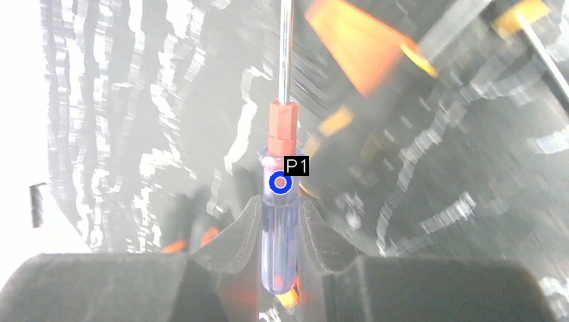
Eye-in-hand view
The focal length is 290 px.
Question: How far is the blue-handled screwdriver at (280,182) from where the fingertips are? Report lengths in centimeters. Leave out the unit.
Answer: 2.4

